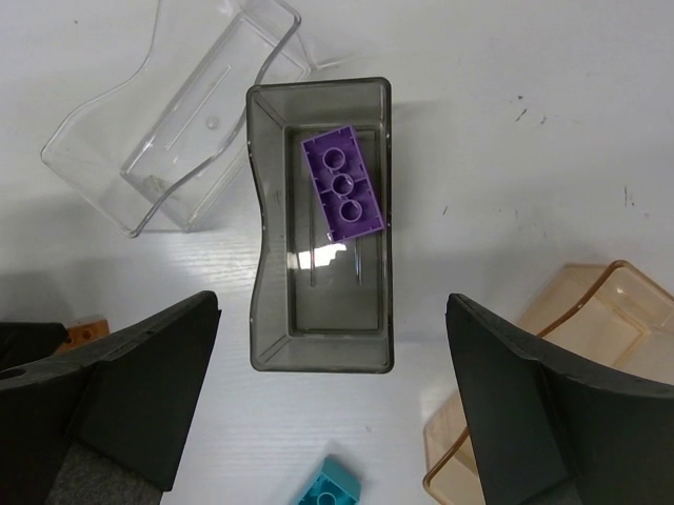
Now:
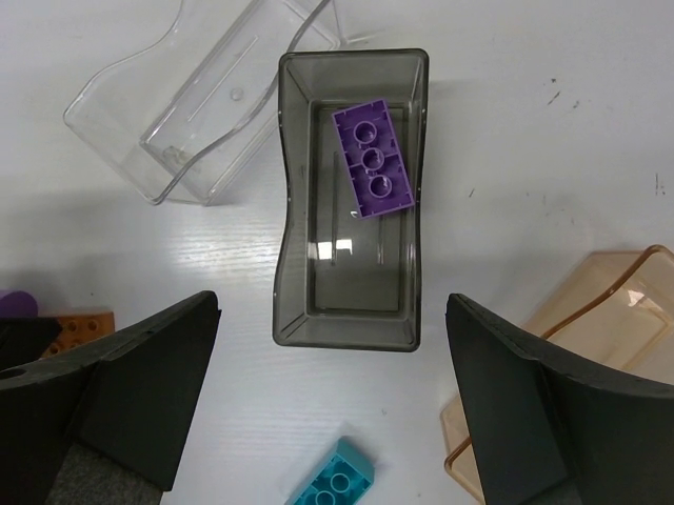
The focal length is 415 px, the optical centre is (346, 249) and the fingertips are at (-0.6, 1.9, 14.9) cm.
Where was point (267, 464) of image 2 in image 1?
[257, 484]
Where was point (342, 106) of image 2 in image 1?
[314, 132]
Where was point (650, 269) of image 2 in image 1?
[620, 281]
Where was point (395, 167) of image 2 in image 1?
[365, 191]
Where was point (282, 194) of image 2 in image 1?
[259, 220]
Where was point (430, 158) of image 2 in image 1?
[401, 178]
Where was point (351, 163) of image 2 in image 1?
[321, 189]
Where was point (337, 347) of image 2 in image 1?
[316, 370]
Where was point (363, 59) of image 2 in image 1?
[329, 88]
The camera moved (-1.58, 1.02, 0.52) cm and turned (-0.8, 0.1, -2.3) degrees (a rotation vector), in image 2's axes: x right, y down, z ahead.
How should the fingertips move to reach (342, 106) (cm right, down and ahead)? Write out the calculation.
Match in image 1: (314, 132)
Lens distortion: small
With the camera's turn undone = (314, 132) rotated by (0.8, -0.1, 2.3) degrees = (318, 124)
Shift in x = 318 - 342 = -24 px
Pixels from centre = 318 - 346 = -28 px
Depth = (focal length * move right - pixels from centre * move ahead) / shift = (415 * (-1.58) - (-28) * 0.52) / (-24) = (-655.7 - (-14.56)) / (-24) = -641.14 / (-24) = 26.7 cm
Right of the camera = (x - centre x) * depth / focal length = (342 - 346) * 26.7 / 415 = -0.3 cm
Down from the camera = (y - centre y) * depth / focal length = (106 - 249) * 26.7 / 415 = -9.2 cm
From the fingertips = (right, down, depth) - fingertips = (-0.3, -9.2, 26.7) - (-0.6, 1.9, 14.9) = (0.3, -11.1, 11.8) cm
Between the fingers? no
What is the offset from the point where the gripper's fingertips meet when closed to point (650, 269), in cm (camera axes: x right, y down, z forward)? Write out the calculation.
Match in image 1: (620, 281)
Lens distortion: small
With the camera's turn undone = (620, 281) rotated by (0.8, -0.1, 2.3) degrees = (617, 286)
Shift in x = 617 - 650 = -33 px
Pixels from centre = 617 - 346 = 271 px
Depth = (focal length * move right - pixels from centre * move ahead) / shift = (415 * (-1.58) - 271 * 0.52) / (-33) = (-655.7 - 140.92) / (-33) = -796.62 / (-33) = 24.1 cm
Right of the camera: about 17.9 cm
Down from the camera: about 1.2 cm
From the fingertips = (right, down, depth) - fingertips = (17.9, 1.2, 24.1) - (-0.6, 1.9, 14.9) = (18.5, -0.7, 9.2) cm
Between the fingers? no
